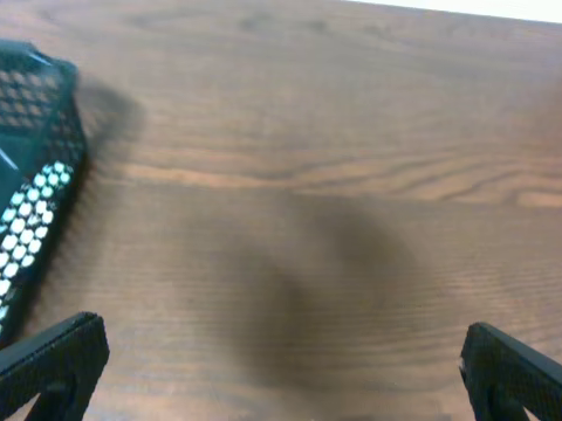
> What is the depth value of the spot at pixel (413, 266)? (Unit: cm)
32.2
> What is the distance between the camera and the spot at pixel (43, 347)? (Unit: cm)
7.6
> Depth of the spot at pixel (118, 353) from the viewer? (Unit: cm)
26.1
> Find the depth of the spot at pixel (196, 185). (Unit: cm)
34.3
